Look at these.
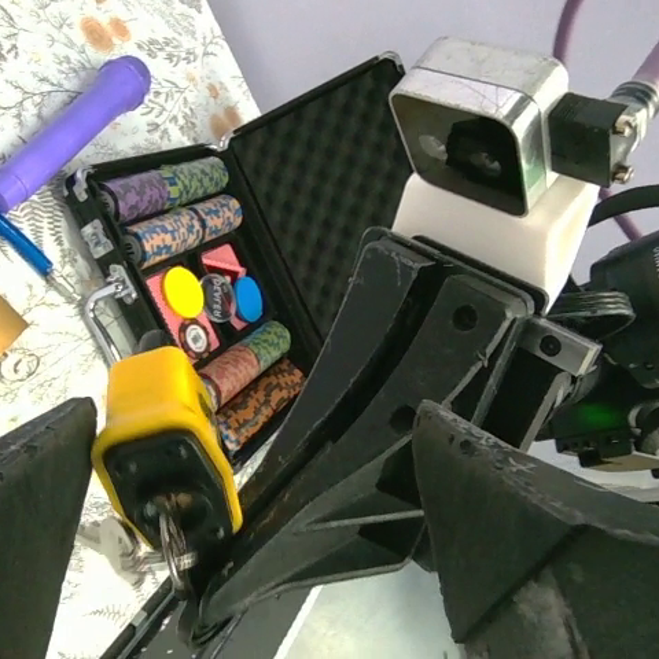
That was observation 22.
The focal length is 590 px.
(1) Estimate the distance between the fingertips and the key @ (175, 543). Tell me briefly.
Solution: Roughly 4.0 centimetres.
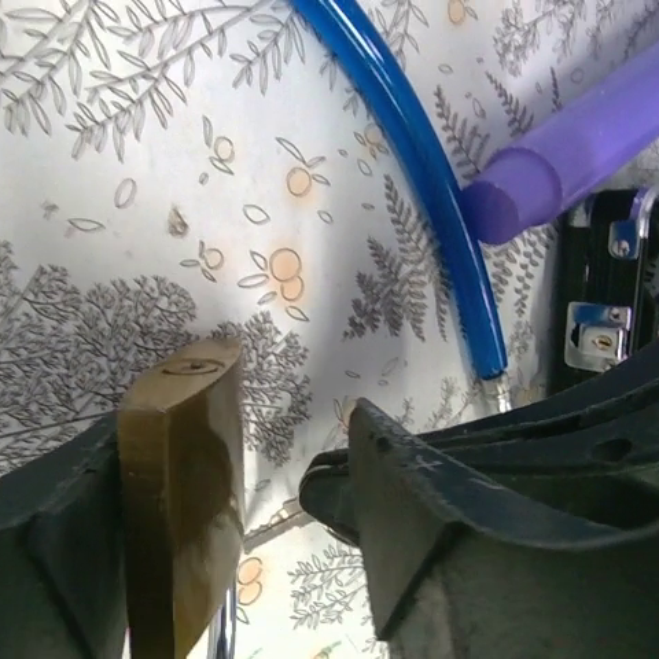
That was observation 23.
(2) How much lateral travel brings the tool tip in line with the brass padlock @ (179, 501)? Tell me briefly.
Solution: From here, 1.2 centimetres to the left.
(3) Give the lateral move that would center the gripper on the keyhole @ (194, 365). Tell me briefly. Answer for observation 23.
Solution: Something like 1.2 centimetres to the left.
